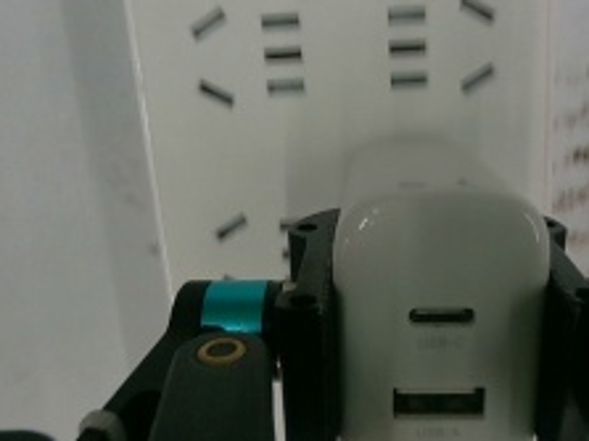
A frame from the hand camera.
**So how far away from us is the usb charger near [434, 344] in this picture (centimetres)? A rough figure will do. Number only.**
8

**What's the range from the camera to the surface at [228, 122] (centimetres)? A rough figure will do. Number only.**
12

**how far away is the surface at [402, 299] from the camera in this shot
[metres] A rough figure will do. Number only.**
0.08

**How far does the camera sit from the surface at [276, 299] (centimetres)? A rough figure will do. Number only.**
9

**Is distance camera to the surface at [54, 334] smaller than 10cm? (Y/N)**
N

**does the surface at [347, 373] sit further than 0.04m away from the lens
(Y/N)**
Y

